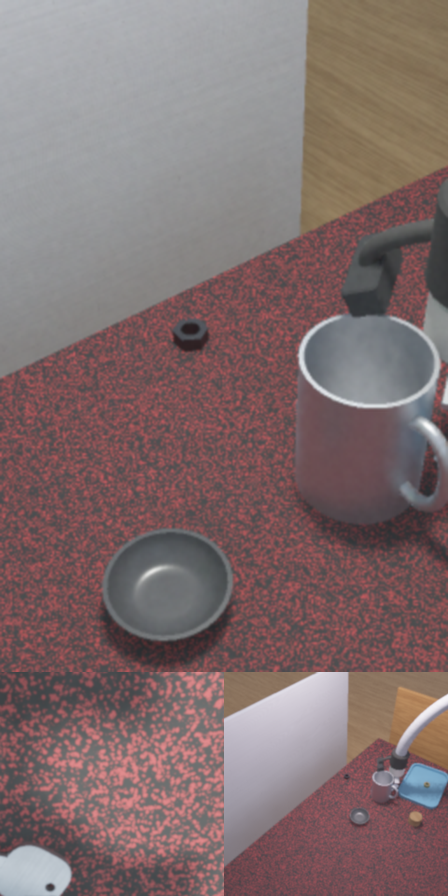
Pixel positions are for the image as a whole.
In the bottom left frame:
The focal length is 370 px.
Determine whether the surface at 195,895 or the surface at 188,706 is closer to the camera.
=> the surface at 188,706
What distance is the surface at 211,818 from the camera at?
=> 5.4 inches
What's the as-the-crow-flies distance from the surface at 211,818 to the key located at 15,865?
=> 2.8 inches
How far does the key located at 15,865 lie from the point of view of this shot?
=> 5.0 inches
